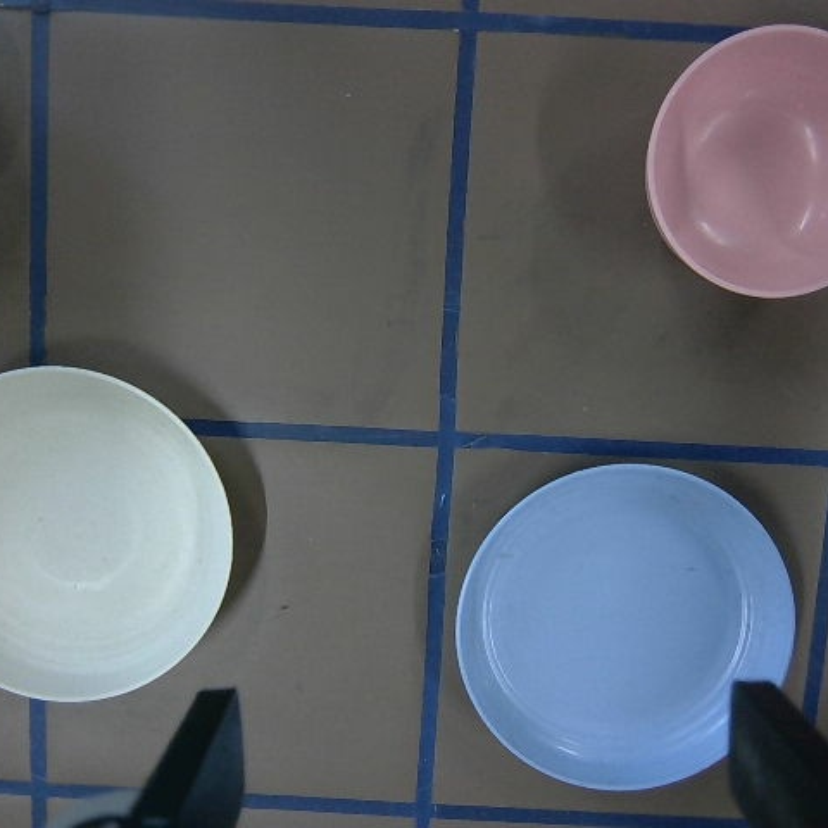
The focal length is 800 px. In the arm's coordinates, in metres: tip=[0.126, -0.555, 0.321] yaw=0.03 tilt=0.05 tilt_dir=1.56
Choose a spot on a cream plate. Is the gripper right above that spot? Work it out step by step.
Cream plate: pixel (62, 533)
Where the gripper would land: (445, 482)
Gap right in the image ≈ -0.231 m
Gap up in the image ≈ -0.024 m
Image right, in the arm's axes = (cos(yaw), sin(yaw)) = (cos(0.03), sin(0.03)) = (1.000, 0.030)
Image up, in the arm's axes = (-sin(yaw), cos(yaw)) = (-0.030, 1.000)
Move = gap right × image right + gap up × image up = -0.231 × (1.000, 0.030) + (-0.024) × (-0.030, 1.000) = (-0.230, -0.031) m
Target = tip + move = (0.126, -0.555) + (-0.230, -0.031) = (-0.104, -0.586) m
Length of the move = √((-0.230)² + (-0.031)²) = 0.232 m
Lined up (within 0.02 m)? 0.232 ≥ 0.02, so no
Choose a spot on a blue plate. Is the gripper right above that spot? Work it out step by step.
Blue plate: pixel (623, 623)
Where the gripper would land: (445, 482)
Gap right in the image ≈ 0.107 m
Gap up in the image ≈ -0.090 m
Image right, in the arm's axes = (cos(yaw), sin(yaw)) = (cos(0.03), sin(0.03)) = (1.000, 0.030)
Image up, in the arm's axes = (-sin(yaw), cos(yaw)) = (-0.030, 1.000)
Move = gap right × image right + gap up × image up = 0.107 × (1.000, 0.030) + (-0.090) × (-0.030, 1.000) = (0.110, -0.087) m
Target = tip + move = (0.126, -0.555) + (0.110, -0.087) = (0.236, -0.642) m
Length of the move = √(0.110² + (-0.087)²) = 0.140 m
Lined up (within 0.02 m)? 0.140 ≥ 0.02, so no
